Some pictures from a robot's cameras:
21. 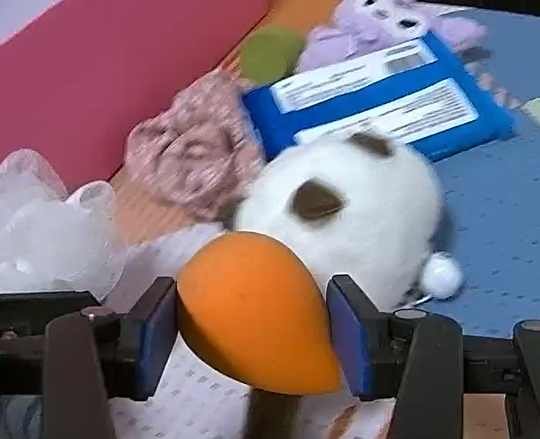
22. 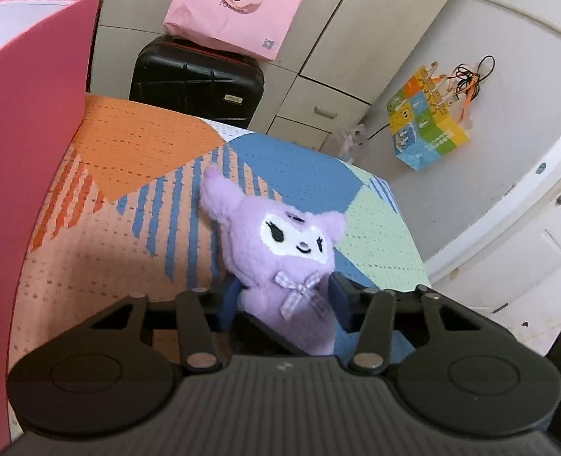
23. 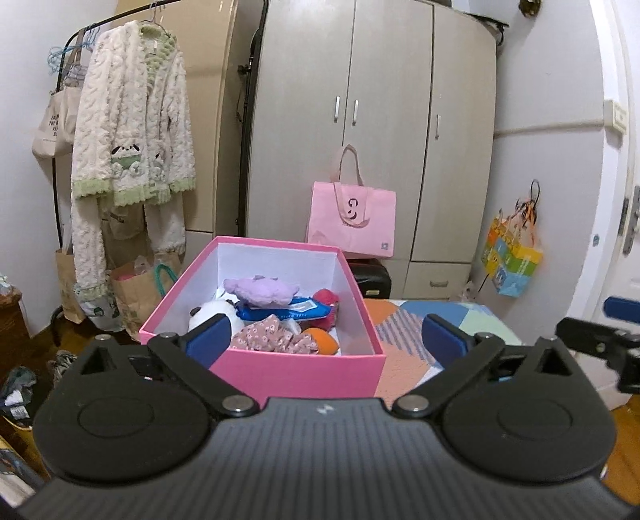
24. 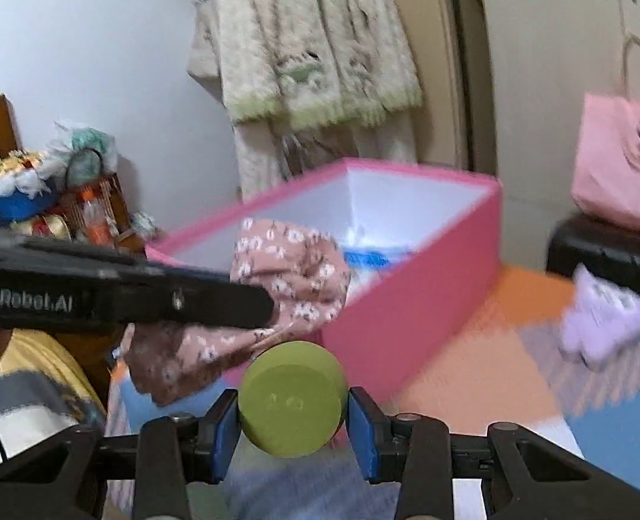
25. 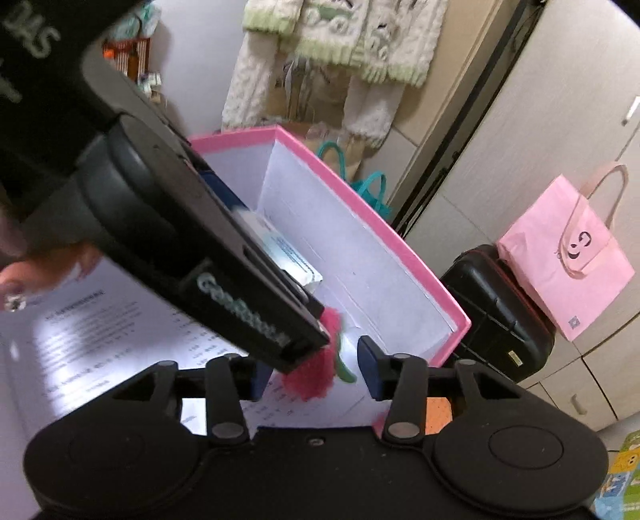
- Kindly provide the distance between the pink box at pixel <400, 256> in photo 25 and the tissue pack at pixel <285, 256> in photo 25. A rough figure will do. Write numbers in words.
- three inches
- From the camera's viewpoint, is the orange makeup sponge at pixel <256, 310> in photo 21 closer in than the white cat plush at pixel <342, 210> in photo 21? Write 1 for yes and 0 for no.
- 1
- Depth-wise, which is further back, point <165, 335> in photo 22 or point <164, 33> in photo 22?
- point <164, 33> in photo 22
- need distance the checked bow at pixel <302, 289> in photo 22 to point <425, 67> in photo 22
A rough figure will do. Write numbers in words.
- thirty-three inches
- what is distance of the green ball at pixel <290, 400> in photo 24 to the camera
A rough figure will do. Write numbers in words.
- five inches
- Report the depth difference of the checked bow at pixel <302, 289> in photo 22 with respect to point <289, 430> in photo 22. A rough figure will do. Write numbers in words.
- four inches
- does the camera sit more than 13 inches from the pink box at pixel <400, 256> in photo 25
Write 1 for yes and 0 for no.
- 0
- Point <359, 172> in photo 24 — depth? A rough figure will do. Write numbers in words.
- twenty-one inches
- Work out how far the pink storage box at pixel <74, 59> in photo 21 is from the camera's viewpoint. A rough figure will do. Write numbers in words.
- eleven inches
